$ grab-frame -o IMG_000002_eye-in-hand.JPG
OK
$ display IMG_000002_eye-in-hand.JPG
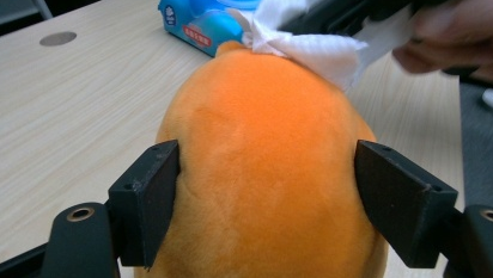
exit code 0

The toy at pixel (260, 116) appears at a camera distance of 9 cm.
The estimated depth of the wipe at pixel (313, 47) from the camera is 12 cm.
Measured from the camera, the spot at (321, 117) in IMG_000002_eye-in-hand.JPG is 9 cm away.
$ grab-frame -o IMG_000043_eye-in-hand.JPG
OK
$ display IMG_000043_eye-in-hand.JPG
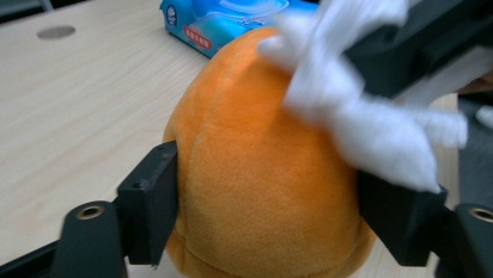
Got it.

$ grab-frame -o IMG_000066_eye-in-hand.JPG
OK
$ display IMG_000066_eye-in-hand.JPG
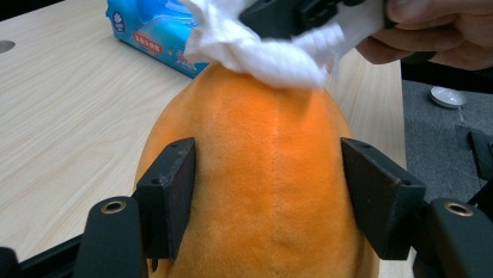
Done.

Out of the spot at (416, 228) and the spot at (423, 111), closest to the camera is the spot at (416, 228).
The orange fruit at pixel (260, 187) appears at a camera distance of 8 cm.
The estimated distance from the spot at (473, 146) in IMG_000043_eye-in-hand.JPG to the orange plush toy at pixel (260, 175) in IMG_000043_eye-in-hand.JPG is 151 cm.
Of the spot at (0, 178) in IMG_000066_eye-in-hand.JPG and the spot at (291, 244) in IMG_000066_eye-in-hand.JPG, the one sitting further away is the spot at (0, 178) in IMG_000066_eye-in-hand.JPG.
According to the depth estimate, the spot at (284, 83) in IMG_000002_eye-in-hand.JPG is 9 cm from the camera.
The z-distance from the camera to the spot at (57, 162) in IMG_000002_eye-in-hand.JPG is 22 cm.
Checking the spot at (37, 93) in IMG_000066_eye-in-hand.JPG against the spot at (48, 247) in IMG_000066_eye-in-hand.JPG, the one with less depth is the spot at (48, 247) in IMG_000066_eye-in-hand.JPG.
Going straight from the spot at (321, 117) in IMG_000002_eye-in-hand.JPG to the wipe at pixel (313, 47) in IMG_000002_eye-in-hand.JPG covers 4 cm.
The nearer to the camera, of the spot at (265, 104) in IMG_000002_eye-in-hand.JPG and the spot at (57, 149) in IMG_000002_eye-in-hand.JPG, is the spot at (265, 104) in IMG_000002_eye-in-hand.JPG.
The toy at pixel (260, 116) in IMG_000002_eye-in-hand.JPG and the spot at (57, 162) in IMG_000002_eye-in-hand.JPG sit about 21 cm from each other.
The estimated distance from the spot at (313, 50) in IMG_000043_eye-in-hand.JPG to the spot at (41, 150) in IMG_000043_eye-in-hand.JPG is 24 cm.
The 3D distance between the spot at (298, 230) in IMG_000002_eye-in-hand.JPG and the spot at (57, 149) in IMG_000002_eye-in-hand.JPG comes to 24 cm.
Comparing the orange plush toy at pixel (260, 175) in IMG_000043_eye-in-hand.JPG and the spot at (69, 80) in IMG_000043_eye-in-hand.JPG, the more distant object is the spot at (69, 80) in IMG_000043_eye-in-hand.JPG.
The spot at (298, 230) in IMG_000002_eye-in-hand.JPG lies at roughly 8 cm from the camera.
